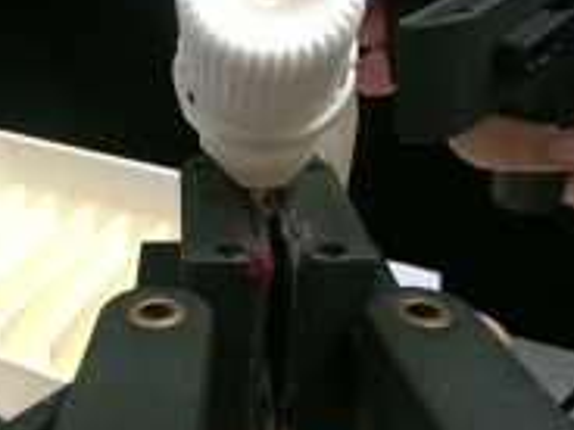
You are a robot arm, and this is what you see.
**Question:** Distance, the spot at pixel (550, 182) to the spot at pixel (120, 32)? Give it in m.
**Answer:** 0.92 meters

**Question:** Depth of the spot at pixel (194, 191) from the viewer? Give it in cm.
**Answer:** 9 centimeters

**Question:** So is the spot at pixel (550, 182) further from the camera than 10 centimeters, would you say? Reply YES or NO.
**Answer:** YES

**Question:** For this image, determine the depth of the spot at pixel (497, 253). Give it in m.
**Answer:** 1.05 meters

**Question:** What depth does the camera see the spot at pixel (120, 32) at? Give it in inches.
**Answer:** 41 inches

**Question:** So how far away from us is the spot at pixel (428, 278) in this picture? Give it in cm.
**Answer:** 51 centimeters

